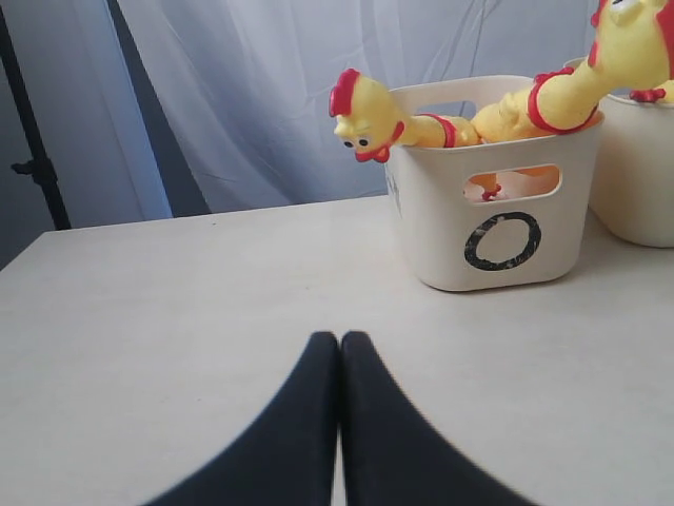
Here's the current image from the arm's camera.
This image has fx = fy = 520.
Query: Is the dark stand seen at column 37, row 159 farther from the camera than the spot at pixel column 555, row 376, or is it the other way around?
Result: Probably the dark stand seen at column 37, row 159.
Query: camera distance: the spot at pixel column 232, row 279 less than the spot at pixel column 97, row 381?
Result: no
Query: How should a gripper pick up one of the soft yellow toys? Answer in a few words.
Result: Gently, around its middle.
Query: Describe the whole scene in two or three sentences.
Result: A pale tabletop is mostly empty, with two off-white bins toward the back right holding yellow and red rubber chicken toys. A light sheet hangs behind the table, with a dark pole at the left. The dark tips of a gripper reach in from the bottom of the view.
Query: From this vantage point, how far off is the spot at pixel column 534, row 67 (inches)? Round it.
Result: Close to 29 inches.
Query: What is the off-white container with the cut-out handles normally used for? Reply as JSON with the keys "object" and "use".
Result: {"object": "bin", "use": "storing and carrying items"}
